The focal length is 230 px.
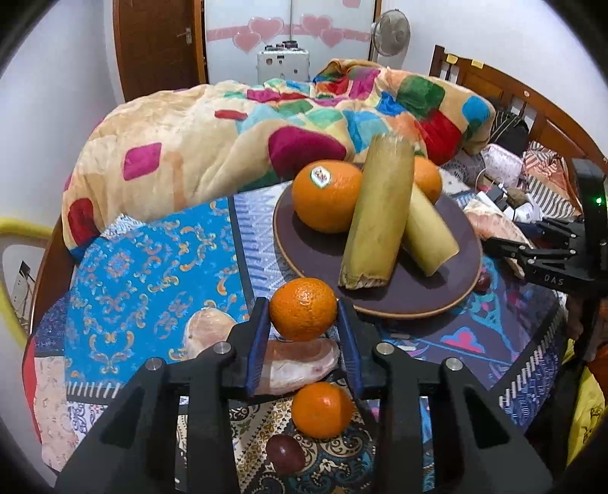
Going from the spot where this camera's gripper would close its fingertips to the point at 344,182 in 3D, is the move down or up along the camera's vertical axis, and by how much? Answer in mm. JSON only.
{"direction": "up", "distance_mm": 81}

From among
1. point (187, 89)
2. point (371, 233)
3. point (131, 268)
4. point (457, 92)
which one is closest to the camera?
point (371, 233)

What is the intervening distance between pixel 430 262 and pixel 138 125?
0.637 m

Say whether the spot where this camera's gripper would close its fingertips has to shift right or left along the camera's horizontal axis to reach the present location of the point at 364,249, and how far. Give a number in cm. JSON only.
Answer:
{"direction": "right", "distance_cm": 3.8}

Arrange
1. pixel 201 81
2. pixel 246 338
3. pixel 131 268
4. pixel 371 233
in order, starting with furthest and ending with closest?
pixel 201 81 → pixel 131 268 → pixel 371 233 → pixel 246 338

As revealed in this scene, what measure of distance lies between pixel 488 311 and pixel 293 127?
39.7 cm

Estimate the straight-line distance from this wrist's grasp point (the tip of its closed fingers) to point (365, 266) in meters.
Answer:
0.045

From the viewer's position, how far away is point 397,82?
577 millimetres

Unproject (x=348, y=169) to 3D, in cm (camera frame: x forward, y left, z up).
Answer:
(17.6, -3.4, 6.0)

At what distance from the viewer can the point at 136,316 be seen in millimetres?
150

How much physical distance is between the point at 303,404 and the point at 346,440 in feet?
0.142

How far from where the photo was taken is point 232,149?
0.380 meters

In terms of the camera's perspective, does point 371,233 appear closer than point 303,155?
Yes

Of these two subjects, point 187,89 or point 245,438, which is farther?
point 187,89

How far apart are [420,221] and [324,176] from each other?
0.079 meters

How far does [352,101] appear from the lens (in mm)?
552

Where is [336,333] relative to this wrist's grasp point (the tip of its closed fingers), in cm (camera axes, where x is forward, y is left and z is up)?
(1.9, -2.2, -2.5)

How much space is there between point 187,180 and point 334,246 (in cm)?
31.4

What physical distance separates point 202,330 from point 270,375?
0.056m

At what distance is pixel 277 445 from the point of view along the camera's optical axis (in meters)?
0.090

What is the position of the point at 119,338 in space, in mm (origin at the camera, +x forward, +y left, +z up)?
(135, 152, -77)

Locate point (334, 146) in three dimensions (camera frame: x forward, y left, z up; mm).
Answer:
(415, -56, 186)

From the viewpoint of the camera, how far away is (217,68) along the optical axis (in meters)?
1.362

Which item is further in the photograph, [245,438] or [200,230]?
[200,230]

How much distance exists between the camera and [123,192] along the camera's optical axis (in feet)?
1.163

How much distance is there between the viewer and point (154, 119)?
0.443 metres

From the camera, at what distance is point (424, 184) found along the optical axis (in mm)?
194
